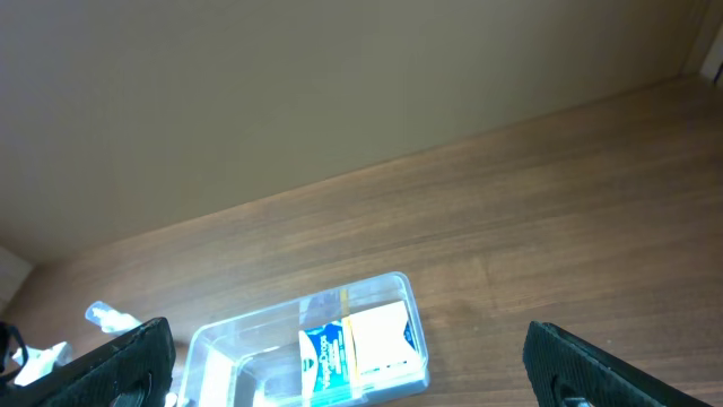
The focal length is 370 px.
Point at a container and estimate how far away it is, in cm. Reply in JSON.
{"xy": [244, 367], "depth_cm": 56.5}
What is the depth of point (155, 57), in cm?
60.6
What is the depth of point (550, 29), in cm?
61.0
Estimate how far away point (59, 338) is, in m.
0.747
